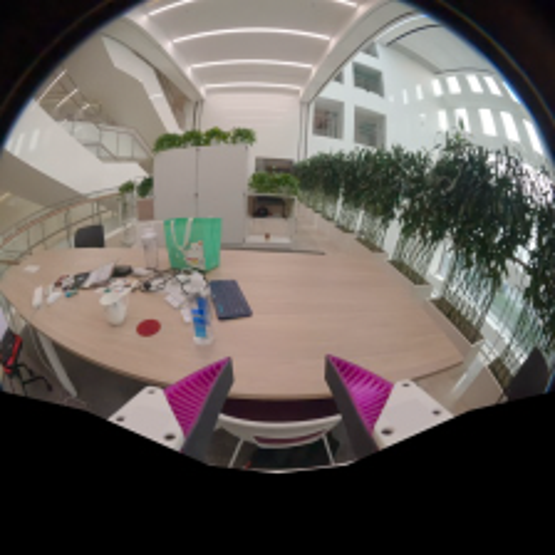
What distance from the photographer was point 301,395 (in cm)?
45.9

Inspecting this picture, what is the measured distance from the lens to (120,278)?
2.900ft

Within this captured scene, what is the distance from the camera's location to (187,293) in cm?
80.9

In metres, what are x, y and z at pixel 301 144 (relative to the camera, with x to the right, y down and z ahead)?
(0.729, -4.326, 6.168)

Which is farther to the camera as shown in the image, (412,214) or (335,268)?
(412,214)

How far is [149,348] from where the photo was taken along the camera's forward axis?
20.97 inches

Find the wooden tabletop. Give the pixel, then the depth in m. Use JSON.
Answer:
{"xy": [310, 303], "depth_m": 0.853}

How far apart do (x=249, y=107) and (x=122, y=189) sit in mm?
5165

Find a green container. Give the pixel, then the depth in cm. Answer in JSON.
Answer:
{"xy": [196, 241], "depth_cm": 94.8}

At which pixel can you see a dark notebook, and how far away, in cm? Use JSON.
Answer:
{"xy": [231, 298], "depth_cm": 81.7}

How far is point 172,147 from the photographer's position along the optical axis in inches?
102.75

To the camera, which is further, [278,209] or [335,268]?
[278,209]

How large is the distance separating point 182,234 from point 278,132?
265.36 inches

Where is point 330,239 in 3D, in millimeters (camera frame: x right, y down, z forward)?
(1029, -739, 4177)

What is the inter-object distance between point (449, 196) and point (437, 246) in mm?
560

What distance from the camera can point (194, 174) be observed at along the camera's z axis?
2857 millimetres

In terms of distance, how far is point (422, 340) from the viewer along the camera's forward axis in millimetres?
643

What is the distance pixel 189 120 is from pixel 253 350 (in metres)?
7.879

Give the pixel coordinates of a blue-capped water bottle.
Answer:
[199,315]

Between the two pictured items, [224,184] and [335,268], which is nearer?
[335,268]

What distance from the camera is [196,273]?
3.056 ft
